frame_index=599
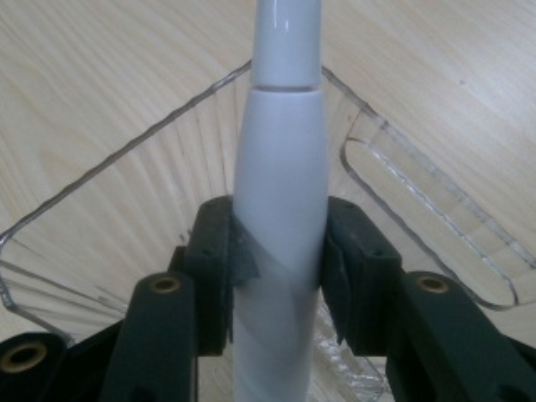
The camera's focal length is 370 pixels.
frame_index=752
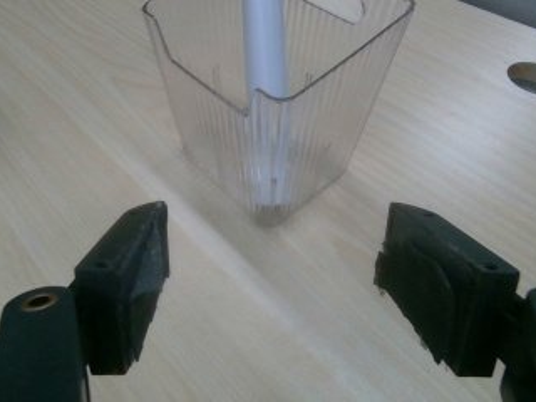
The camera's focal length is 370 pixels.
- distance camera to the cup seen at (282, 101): 5.7 inches
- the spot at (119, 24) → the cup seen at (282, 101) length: 12.4 inches
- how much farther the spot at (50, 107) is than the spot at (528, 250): 2.1 inches
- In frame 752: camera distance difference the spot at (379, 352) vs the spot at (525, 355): 5.2 inches
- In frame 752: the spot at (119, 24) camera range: 14.6 inches
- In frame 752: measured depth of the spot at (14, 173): 9.9 inches
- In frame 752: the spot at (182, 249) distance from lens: 8.9 inches
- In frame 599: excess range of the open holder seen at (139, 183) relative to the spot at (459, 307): 5.4 inches
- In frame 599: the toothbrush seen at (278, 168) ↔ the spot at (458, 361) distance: 1.9 inches
